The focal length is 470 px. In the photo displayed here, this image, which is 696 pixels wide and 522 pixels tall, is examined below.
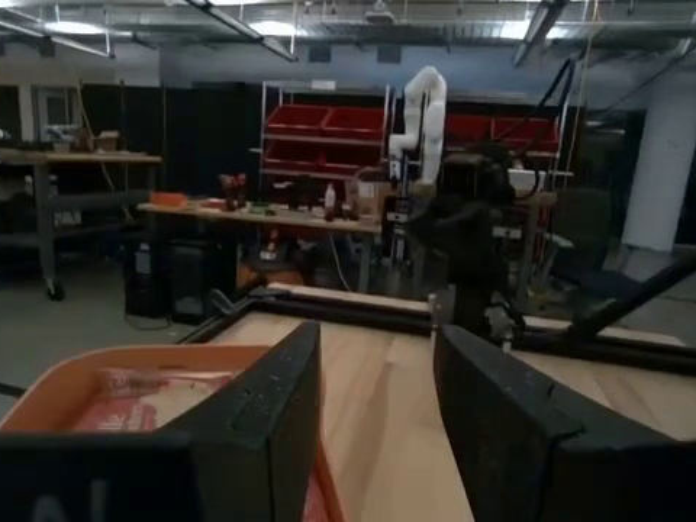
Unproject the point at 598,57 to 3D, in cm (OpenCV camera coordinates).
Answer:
(249.3, -203.1, 469.4)

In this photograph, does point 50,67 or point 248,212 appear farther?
point 50,67

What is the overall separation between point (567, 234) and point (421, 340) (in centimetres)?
301.4

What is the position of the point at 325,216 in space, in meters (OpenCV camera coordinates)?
(-0.157, -0.307, 3.275)

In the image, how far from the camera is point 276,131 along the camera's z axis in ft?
14.985

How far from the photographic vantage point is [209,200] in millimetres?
3488

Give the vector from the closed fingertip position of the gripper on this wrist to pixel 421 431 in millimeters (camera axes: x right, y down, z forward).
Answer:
(67, 156, 375)

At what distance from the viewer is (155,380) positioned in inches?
12.96

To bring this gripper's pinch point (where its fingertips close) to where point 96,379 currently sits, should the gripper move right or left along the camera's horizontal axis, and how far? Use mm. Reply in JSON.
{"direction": "left", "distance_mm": 184}

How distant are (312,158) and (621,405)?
4.104m

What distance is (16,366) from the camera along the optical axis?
239.8 cm

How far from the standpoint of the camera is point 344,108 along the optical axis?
15.059 feet

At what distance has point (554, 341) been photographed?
0.709 metres

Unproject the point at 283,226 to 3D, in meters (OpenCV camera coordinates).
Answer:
(-0.430, -0.226, 3.126)

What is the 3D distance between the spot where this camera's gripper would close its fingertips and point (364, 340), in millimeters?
616

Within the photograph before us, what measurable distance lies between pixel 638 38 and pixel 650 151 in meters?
1.083

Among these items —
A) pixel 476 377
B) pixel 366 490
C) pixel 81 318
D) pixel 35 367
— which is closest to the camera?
pixel 476 377

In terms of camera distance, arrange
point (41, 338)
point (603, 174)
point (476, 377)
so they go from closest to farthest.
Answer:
point (476, 377) < point (41, 338) < point (603, 174)

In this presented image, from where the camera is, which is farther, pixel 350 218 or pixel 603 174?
pixel 603 174

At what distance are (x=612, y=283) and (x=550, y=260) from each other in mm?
429

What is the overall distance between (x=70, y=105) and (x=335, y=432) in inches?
226.34

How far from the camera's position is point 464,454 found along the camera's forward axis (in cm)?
8.7

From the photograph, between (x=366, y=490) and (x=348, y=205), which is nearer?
(x=366, y=490)

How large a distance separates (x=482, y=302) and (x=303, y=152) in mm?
3944

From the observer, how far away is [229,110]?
482.3cm

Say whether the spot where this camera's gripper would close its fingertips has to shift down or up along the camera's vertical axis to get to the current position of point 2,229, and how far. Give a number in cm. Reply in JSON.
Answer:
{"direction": "up", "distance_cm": 25.9}

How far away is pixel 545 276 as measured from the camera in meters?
3.339
